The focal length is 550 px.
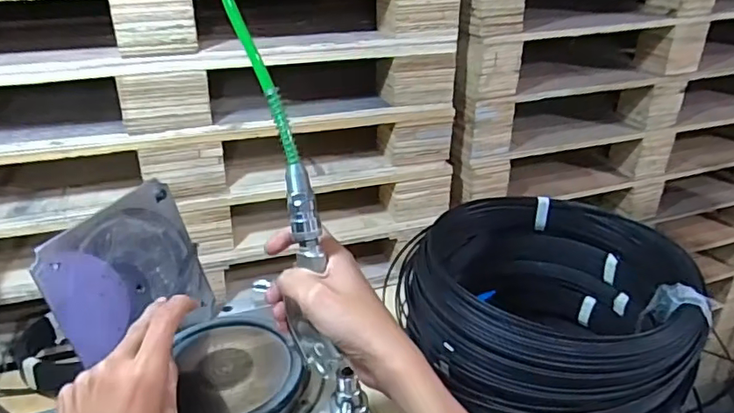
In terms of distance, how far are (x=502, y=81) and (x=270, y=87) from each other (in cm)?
75.9

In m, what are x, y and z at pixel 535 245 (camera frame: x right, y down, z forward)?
(0.228, 0.054, 0.758)

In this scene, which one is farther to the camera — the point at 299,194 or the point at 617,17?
the point at 617,17

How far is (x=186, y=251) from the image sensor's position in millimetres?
588

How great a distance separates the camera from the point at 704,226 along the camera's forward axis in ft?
5.11

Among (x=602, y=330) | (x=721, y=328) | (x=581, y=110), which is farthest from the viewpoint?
(x=721, y=328)

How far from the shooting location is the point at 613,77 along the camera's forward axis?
1226mm

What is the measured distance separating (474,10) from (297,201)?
2.396 ft

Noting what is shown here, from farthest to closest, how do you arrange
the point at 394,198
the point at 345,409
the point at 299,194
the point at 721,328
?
the point at 721,328, the point at 394,198, the point at 345,409, the point at 299,194

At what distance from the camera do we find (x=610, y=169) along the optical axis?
1.33 meters

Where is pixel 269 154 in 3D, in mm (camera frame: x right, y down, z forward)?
(-199, -105, 1122)

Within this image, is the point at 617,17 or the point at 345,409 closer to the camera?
the point at 345,409

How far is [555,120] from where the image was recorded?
1.37 metres

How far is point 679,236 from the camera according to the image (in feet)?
4.83

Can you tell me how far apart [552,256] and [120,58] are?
70.3cm

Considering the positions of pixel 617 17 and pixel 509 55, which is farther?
pixel 617 17

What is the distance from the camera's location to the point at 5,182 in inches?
40.36

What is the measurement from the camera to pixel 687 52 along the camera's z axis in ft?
3.91

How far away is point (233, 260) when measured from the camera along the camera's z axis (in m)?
1.04

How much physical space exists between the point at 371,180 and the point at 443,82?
230 millimetres

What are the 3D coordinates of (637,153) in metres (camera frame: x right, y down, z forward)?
(0.615, -0.121, 1.285)

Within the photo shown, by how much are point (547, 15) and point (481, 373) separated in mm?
1074

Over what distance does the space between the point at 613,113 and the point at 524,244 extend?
736mm
